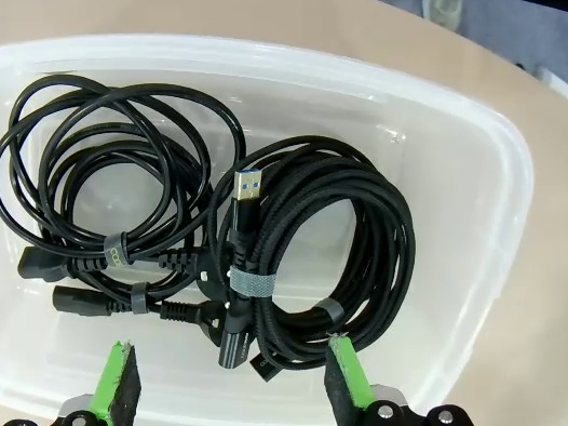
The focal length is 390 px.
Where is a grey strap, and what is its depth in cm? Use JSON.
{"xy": [251, 282], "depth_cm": 19.0}
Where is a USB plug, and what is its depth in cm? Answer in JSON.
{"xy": [248, 191], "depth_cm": 18.6}
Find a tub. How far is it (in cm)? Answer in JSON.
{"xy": [449, 181], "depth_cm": 19.3}
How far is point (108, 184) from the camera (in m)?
0.253
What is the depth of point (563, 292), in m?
0.297
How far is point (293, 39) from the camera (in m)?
0.220
